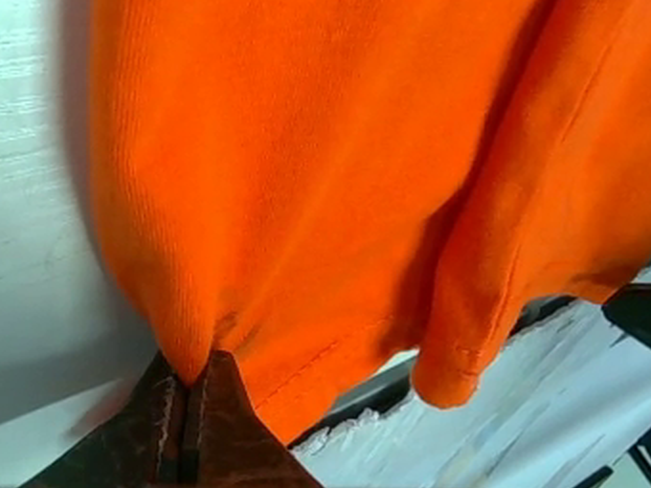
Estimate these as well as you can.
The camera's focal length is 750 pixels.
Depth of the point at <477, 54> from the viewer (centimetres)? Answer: About 14.5 cm.
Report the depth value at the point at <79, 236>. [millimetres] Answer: Estimated at 112 mm.
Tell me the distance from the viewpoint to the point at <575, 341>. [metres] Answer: Somewhere near 0.356 m.
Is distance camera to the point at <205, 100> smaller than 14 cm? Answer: Yep.
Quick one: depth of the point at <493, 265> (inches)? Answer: 7.0 in or so.
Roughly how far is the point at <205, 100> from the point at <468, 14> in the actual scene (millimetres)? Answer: Close to 54 mm.
